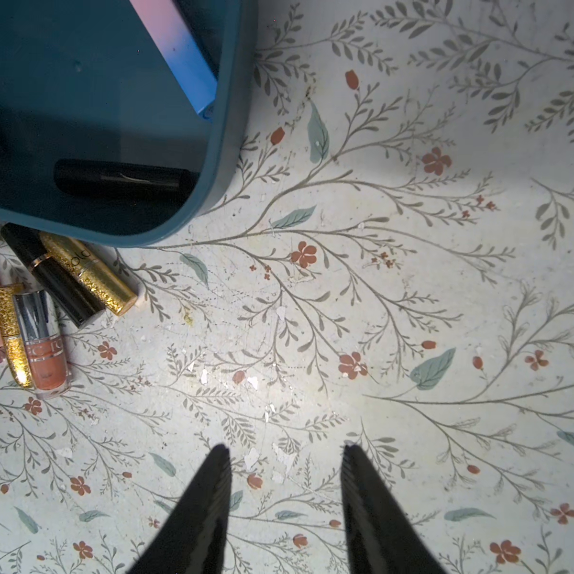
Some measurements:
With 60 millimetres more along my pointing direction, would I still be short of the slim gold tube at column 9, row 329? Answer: yes
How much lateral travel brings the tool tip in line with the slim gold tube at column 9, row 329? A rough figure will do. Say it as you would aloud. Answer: left two hundred two millimetres
